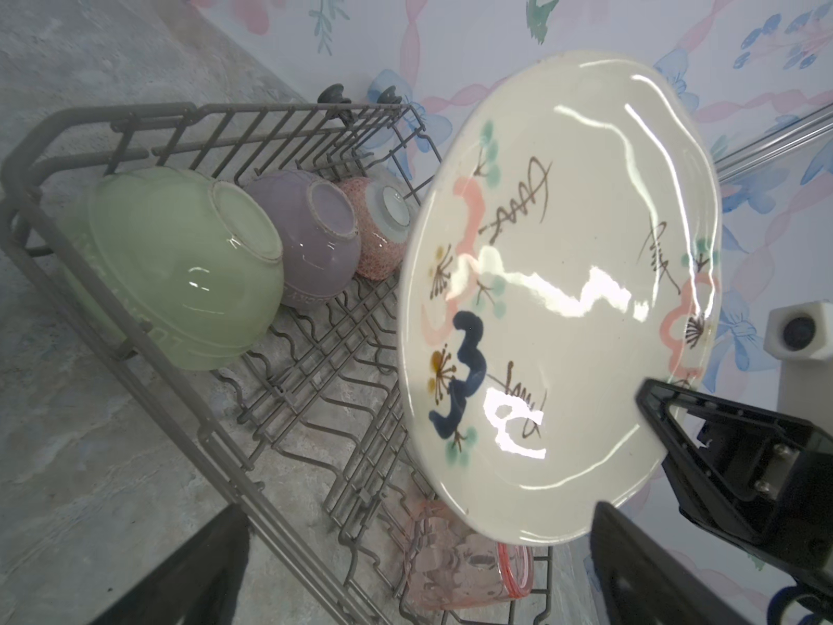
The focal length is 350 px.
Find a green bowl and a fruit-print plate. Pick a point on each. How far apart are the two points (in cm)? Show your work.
Green bowl: pixel (173, 235), depth ≈ 16.6 cm
Fruit-print plate: pixel (561, 274), depth ≈ 16.3 cm
Gap across the image ≈ 18.4 cm
Depth gap = 16.6 - 16.3 = 0.3 cm
Distance = sqrt(gap across the image^2 + depth gap^2) = sqrt(18.4^2 + 0.3^2) = 18.4 cm
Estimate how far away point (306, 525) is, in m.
0.263
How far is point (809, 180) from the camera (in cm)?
61.6
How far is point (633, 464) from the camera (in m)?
0.191
